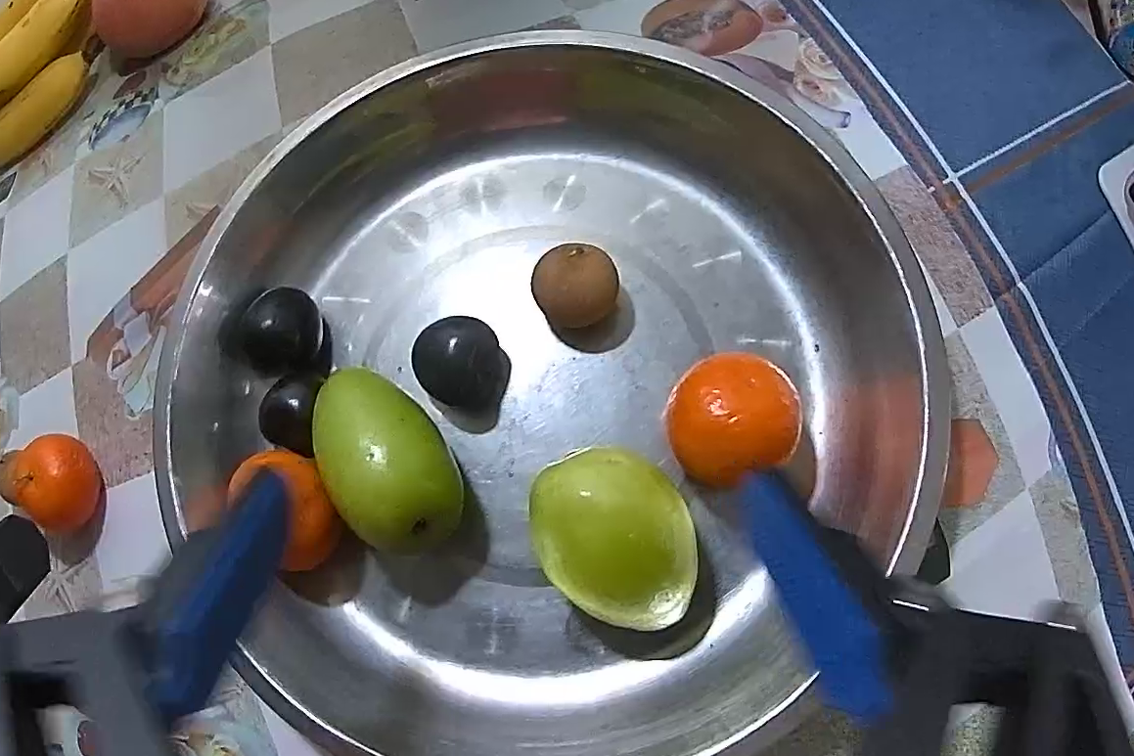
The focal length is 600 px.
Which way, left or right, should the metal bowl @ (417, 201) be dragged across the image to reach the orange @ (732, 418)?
Right.
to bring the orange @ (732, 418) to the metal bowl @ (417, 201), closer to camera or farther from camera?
Farther.
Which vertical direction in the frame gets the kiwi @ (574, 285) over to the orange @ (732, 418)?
Down.
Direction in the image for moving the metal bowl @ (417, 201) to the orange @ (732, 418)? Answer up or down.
Down.
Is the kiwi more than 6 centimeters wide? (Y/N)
N.
